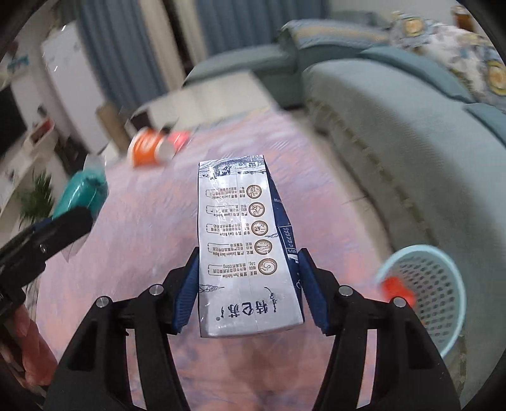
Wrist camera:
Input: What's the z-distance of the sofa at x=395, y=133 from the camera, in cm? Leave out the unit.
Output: 40.3
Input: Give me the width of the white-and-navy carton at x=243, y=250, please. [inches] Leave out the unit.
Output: 2.2
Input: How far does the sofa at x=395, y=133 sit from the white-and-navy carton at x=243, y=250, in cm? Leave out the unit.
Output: 54.6
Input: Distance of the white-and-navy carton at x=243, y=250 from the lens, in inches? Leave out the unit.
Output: 4.2
